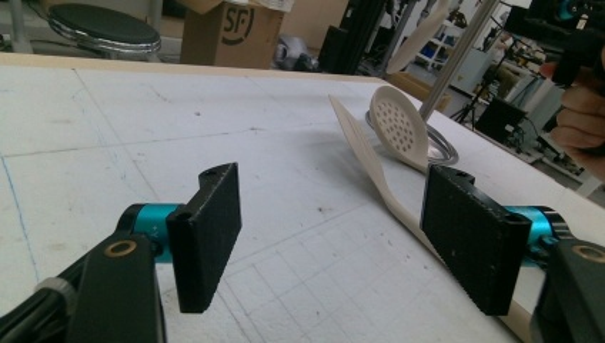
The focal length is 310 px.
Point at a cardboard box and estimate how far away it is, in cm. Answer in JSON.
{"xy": [230, 32], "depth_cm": 165.0}
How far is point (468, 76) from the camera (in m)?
4.083
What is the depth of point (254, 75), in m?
0.444
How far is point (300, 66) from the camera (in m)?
2.474
